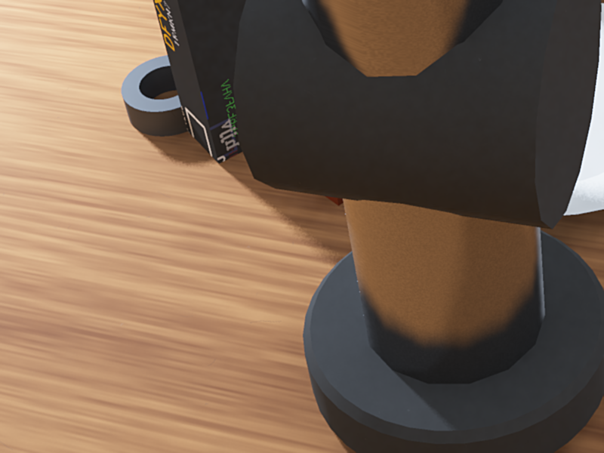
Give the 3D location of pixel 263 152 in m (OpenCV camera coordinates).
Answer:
(-0.015, -0.029, 0.579)

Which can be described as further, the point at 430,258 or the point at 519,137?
the point at 430,258

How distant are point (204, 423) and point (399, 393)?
0.105 m

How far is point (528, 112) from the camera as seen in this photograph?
526 mm

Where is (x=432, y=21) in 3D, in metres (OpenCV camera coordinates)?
(0.046, -0.072, 0.524)

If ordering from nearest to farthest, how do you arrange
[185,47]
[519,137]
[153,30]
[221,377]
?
[519,137] → [221,377] → [185,47] → [153,30]

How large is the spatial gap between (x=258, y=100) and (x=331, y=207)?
0.815ft

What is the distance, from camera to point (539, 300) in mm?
667

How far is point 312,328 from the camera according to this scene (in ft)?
2.294

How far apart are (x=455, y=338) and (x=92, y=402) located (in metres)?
0.196

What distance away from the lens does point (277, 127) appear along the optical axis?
568 millimetres

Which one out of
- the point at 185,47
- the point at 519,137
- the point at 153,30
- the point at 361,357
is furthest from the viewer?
the point at 153,30

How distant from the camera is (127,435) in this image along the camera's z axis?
715 mm

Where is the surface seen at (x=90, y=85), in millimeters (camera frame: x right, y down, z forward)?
(-131, -87, 920)

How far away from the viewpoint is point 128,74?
2.922 feet

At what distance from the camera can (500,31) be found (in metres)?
0.530

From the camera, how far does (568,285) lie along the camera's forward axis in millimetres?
694

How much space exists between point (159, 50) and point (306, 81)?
396mm

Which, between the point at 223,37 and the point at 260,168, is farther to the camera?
the point at 223,37

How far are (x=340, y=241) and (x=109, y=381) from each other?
0.143 m

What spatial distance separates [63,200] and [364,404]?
264 millimetres

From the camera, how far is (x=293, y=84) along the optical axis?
1.828 feet
